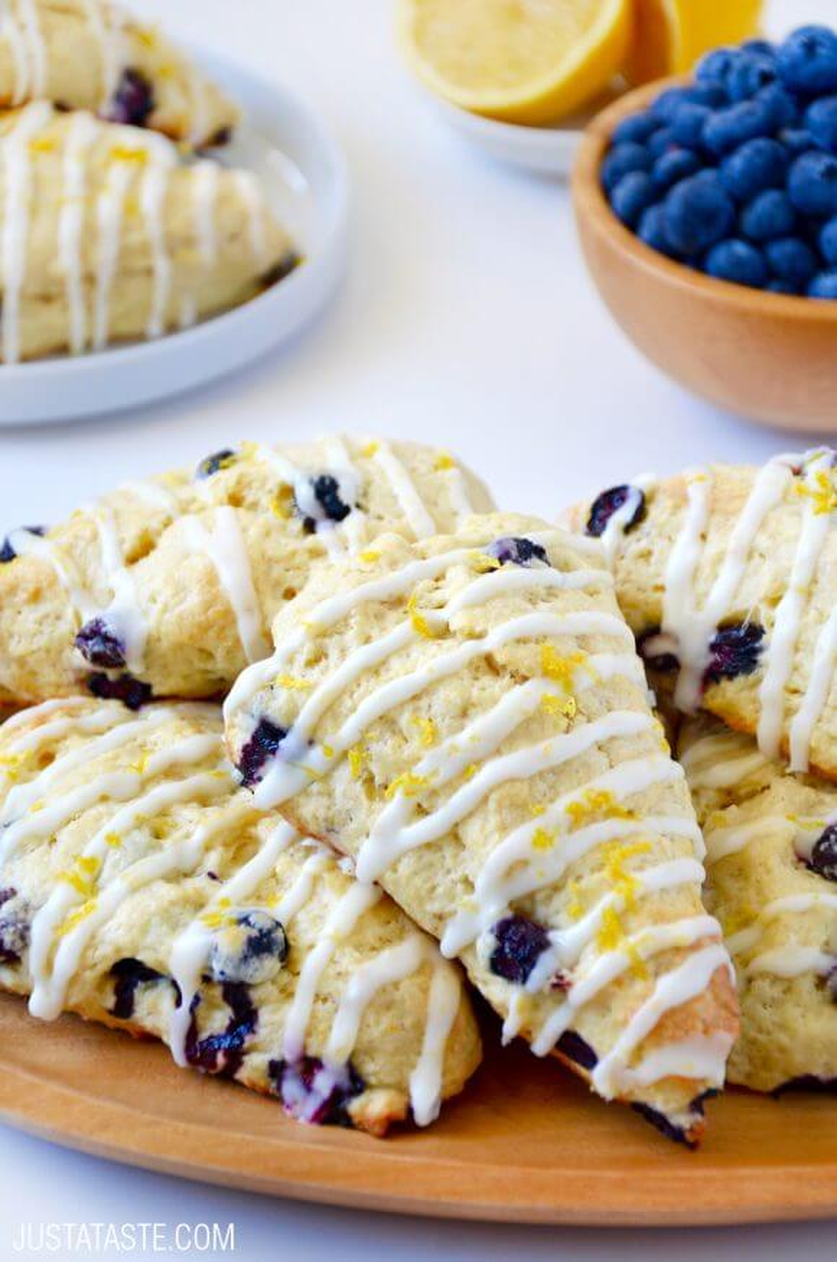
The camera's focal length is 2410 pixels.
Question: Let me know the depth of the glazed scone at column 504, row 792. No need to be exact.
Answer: 352 millimetres

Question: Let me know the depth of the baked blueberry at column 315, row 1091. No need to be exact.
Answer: 355 millimetres

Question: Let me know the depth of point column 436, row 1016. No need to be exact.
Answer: 357 millimetres

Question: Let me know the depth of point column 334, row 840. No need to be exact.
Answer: 362 millimetres

